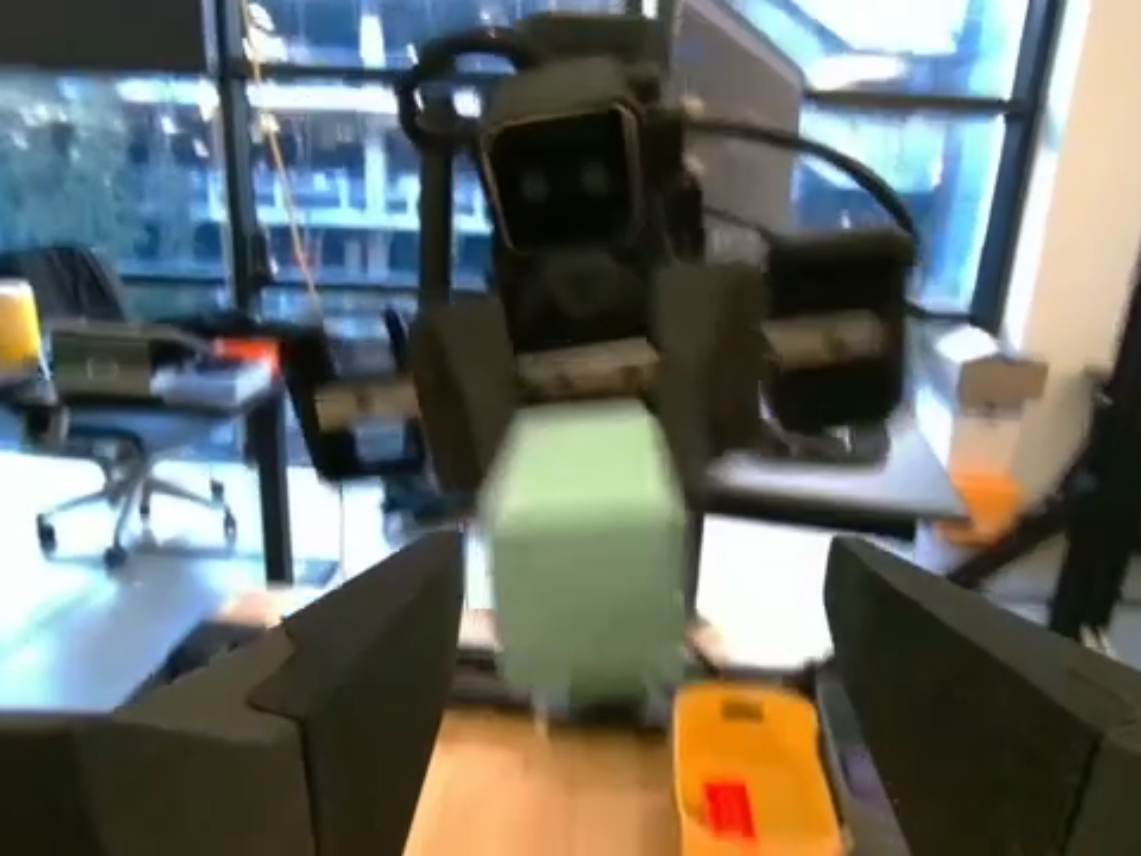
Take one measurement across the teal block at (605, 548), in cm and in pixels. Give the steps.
Physical span ≈ 3.2 cm
Opposite edges: (488, 556), (687, 544)
Span in the image = √((687 - 488)² + (556 - 544)²) = 199 px
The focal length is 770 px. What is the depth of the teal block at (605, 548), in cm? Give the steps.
Depth = focal length × physical span / span in the image = 770 × 3.2 / 199 = 12.4 cm
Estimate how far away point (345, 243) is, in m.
3.412
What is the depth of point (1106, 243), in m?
2.836
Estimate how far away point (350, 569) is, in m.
2.617
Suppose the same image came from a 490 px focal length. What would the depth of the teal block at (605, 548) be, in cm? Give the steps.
Depth = focal length × physical span / span in the image = 490 × 3.2 / 199 = 7.9 cm
